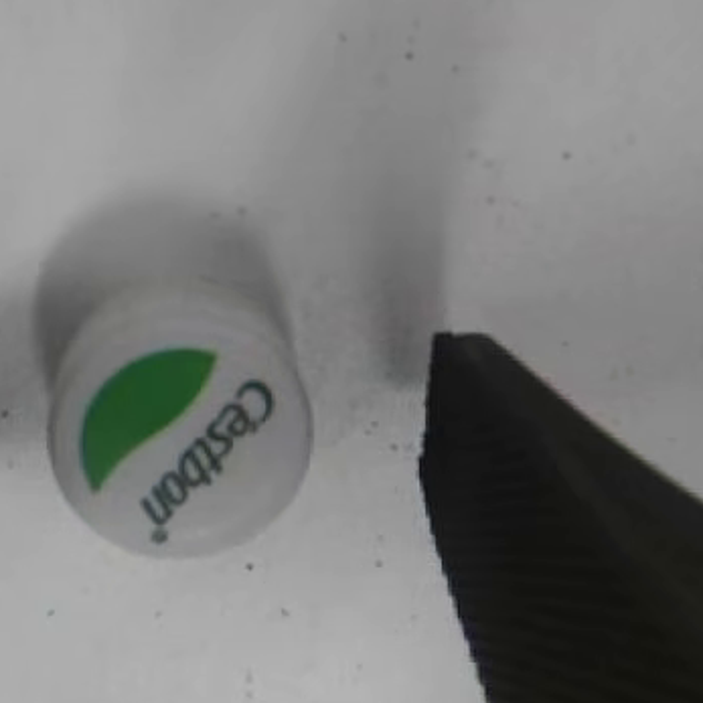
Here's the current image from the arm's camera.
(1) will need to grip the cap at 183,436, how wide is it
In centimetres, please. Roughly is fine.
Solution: Roughly 3 centimetres.
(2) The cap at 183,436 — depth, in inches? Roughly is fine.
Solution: Roughly 4 inches.
